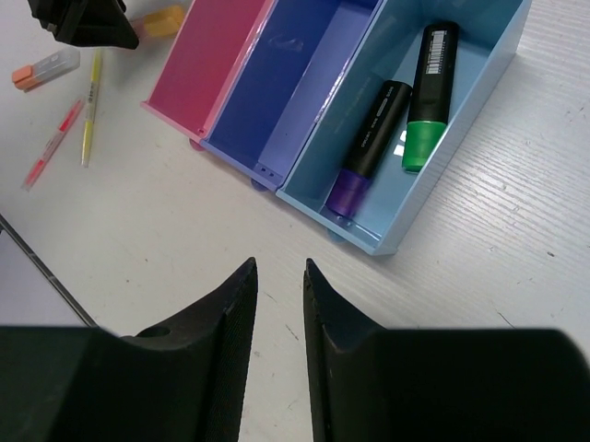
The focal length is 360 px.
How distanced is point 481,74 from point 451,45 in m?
0.075

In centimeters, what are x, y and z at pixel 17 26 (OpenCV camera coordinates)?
(-39.7, -28.7, 51.3)

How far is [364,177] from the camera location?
0.890ft

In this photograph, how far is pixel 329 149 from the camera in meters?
0.256

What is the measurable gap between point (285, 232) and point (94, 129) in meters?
0.286

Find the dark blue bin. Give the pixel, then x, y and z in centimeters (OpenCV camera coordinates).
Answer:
[295, 79], at (0.0, -12.5, 30.6)

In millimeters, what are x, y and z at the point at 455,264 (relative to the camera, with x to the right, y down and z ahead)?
(113, 27, 252)

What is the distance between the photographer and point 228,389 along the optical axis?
8.9cm

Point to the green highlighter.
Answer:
(419, 143)

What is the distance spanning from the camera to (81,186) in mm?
430

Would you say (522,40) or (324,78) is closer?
(522,40)

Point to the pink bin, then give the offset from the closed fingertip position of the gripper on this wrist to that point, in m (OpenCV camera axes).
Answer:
[217,64], offset (-0.065, -0.164, 0.177)

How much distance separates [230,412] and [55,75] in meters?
0.537

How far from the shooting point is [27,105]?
19.31 inches

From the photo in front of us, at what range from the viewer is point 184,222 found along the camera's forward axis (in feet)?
1.175

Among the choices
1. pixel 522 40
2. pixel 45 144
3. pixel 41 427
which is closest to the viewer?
pixel 41 427

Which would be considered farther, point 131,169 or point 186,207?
point 131,169

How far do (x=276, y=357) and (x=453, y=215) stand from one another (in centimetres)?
18.3

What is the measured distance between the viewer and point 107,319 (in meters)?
0.396

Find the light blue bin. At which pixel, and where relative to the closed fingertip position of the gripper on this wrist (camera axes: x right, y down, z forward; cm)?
(484, 79), offset (11.3, -9.9, 5.2)

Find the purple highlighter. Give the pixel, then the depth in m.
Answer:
(350, 191), 0.274 m

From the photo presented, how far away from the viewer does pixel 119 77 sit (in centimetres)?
41.4
